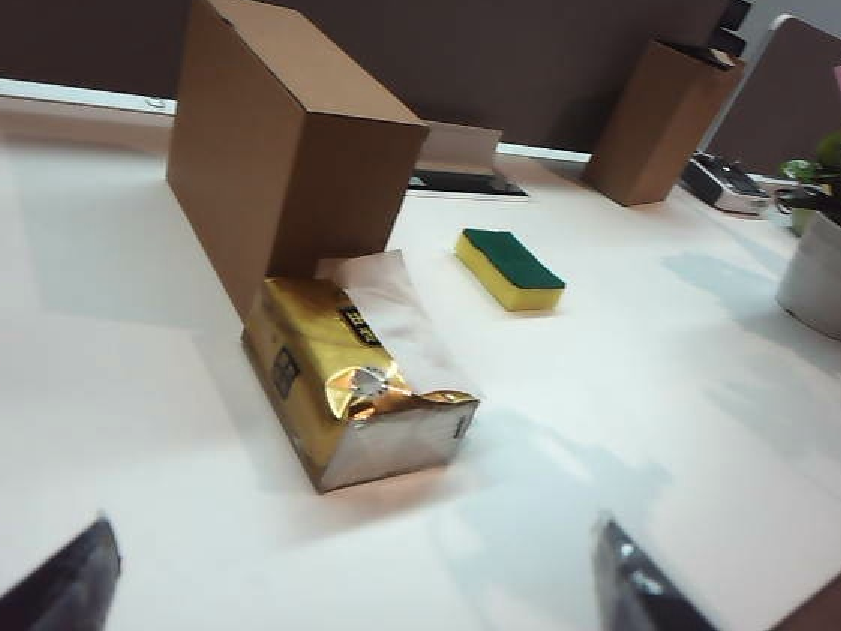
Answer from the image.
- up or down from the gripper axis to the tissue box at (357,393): Down.
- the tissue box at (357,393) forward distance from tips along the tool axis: 235 millimeters.
